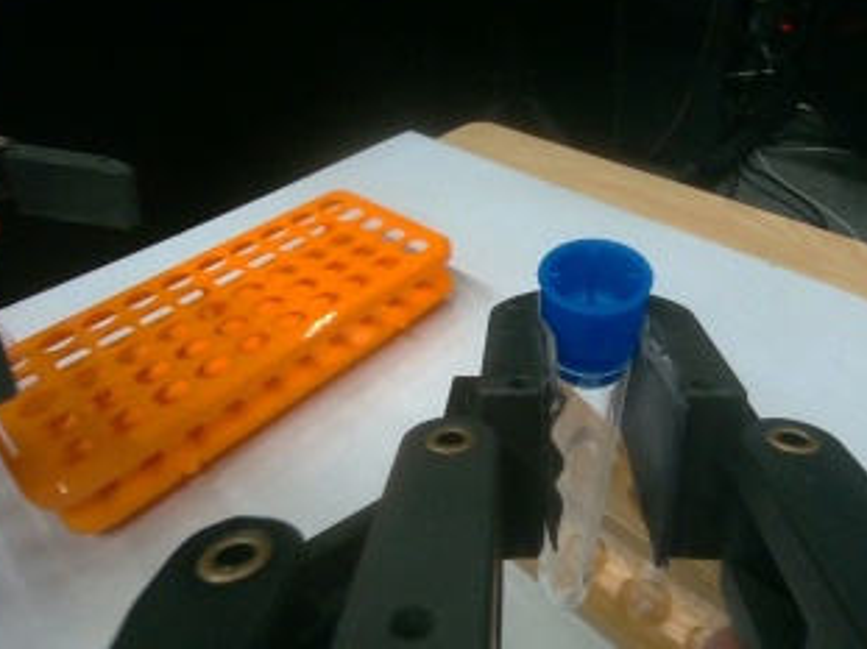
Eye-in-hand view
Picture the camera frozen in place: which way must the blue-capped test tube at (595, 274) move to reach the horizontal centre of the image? left
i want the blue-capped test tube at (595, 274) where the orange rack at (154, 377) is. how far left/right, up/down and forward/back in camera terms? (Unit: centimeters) 20.0 centimeters left / 3.8 centimeters down / 22.9 centimeters forward
